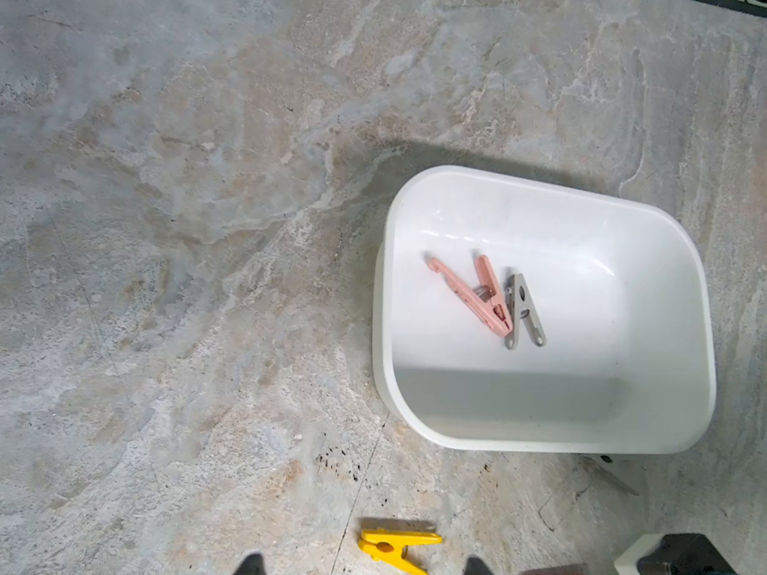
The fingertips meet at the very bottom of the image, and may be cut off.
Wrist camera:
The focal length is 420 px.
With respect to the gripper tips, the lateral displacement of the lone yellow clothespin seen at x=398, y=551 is two centimetres right.
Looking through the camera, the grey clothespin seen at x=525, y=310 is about thirty-three centimetres away.
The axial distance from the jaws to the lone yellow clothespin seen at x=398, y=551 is twelve centimetres.
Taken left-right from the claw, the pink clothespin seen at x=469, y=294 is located eight centimetres right.
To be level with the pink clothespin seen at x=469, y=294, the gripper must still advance twenty-three centimetres.
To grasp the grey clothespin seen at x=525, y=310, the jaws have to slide right.
